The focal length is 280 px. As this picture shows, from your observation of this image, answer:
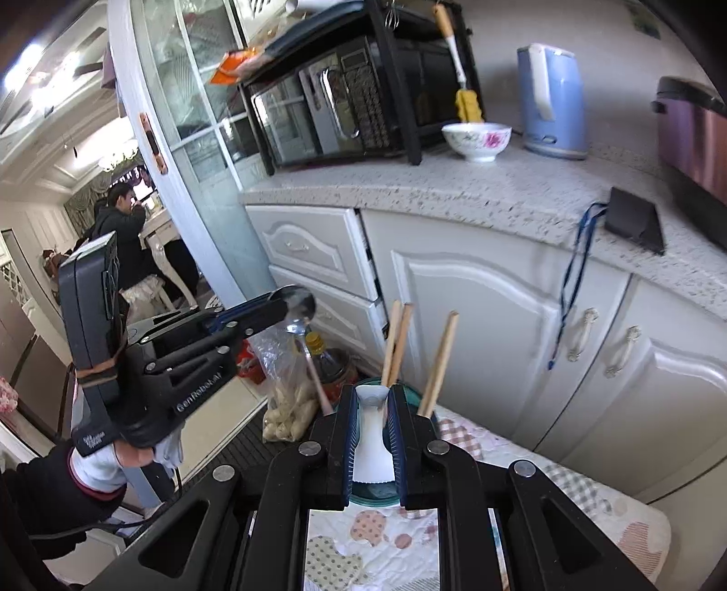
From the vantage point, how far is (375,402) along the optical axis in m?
0.124

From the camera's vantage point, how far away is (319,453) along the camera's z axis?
0.077m

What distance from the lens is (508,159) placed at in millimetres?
400

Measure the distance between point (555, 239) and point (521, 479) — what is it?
0.289 m

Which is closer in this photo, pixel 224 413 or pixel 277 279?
pixel 277 279

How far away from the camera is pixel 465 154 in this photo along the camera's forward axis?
399mm

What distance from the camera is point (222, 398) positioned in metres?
1.168

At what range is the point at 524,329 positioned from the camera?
39.1 cm

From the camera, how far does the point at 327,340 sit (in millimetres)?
927

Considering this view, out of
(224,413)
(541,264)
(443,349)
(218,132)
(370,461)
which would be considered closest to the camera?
(370,461)

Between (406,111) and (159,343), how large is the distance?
0.463m

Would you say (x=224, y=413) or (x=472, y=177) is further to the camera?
(x=224, y=413)

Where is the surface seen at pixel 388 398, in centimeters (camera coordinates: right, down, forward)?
(0.9, 3.3, 11.9)

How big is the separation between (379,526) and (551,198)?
450mm

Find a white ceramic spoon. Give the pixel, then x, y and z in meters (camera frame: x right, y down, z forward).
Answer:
[371,437], at (0.002, 0.052, 0.120)

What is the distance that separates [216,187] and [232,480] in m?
0.884

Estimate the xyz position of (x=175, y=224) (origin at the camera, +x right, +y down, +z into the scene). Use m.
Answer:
(-0.544, -0.281, 0.627)

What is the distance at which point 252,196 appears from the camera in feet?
2.170
